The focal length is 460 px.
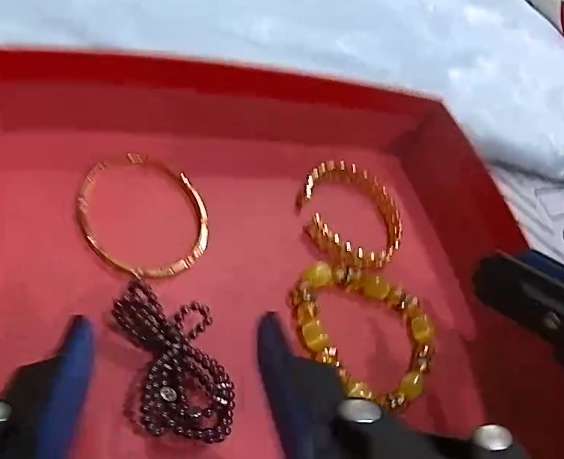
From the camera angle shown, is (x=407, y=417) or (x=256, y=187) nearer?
(x=407, y=417)

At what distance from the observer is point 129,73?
17.7 cm

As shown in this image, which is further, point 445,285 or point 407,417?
point 445,285

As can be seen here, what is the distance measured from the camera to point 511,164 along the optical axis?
1.082ft

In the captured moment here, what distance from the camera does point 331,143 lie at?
0.825 feet

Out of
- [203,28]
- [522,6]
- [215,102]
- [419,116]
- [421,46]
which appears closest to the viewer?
[215,102]

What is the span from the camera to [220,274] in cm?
18.4

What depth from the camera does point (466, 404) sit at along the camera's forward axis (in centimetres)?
19.6

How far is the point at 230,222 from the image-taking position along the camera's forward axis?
0.20 meters

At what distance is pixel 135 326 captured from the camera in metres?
0.15

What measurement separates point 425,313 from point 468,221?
0.186ft

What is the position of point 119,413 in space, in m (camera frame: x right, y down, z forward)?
(-0.051, 0.062, 0.137)

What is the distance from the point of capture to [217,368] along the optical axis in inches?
6.15

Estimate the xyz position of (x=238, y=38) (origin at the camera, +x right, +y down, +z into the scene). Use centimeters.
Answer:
(-2.0, -10.3, 23.4)

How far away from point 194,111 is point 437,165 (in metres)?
0.14

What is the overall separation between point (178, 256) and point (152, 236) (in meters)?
0.01

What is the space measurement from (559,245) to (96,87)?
334mm

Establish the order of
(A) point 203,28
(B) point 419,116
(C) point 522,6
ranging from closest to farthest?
(A) point 203,28 < (B) point 419,116 < (C) point 522,6

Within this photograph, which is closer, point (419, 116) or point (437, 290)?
point (437, 290)

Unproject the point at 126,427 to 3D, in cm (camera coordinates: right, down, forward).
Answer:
(-4.8, 6.6, 13.6)

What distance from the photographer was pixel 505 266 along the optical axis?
14.7cm

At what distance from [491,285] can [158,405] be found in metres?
0.12

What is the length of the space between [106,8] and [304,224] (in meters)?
0.15
